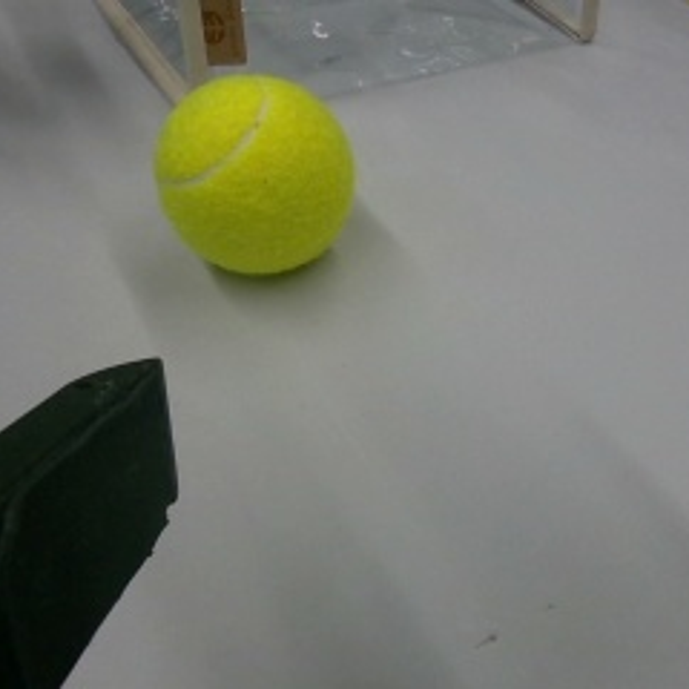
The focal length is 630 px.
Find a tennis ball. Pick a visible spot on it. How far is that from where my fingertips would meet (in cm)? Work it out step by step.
Where the fingertips would meet: pixel (470, 380), depth ≈ 11.2 cm
Tennis ball: pixel (254, 162), depth ≈ 18.5 cm
Forward = object depth - fingertip depth = 18.5 - 11.2 = 7.3 cm
Right of the fingertips ≈ -5.8 cm
Down from the fingertips ≈ -6.0 cm
Distance = √(forward² + right² + down²) = √(7.3² + (-5.8)² + (-6.0)²) = 11.1 cm
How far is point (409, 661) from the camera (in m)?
0.154
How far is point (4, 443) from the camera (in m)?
0.065
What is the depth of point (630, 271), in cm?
25.3
